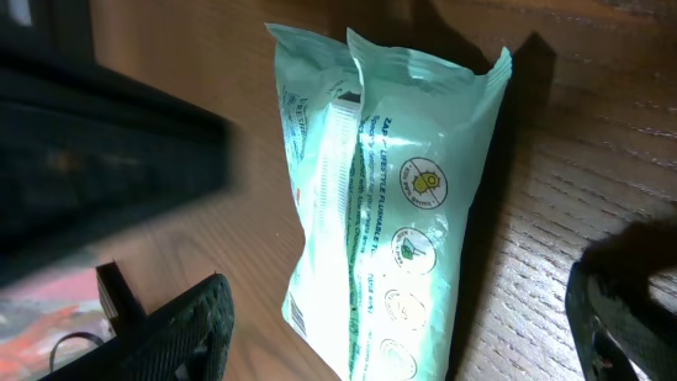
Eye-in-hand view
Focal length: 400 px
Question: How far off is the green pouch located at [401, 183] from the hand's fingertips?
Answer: 2.9 cm.

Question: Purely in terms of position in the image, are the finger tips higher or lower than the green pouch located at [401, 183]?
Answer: Lower.

